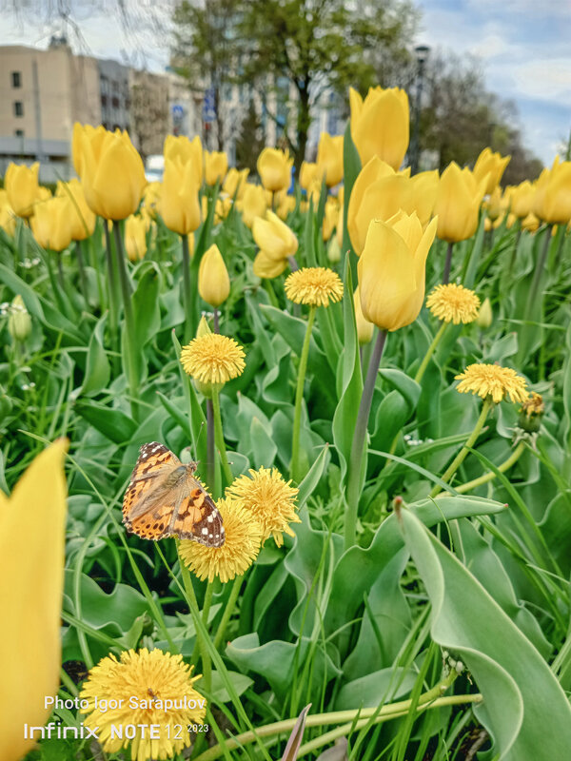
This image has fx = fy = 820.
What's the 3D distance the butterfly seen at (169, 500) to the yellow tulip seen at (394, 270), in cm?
My estimate is 16.0 cm.
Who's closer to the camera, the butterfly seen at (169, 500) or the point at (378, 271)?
I'd say the butterfly seen at (169, 500).
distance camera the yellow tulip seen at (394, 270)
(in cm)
Its depth is about 40.9 cm.
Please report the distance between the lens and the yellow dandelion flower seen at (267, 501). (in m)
Close to 0.375 m.
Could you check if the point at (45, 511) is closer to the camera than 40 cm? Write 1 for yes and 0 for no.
1
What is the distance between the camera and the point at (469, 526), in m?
0.475 m, roughly.
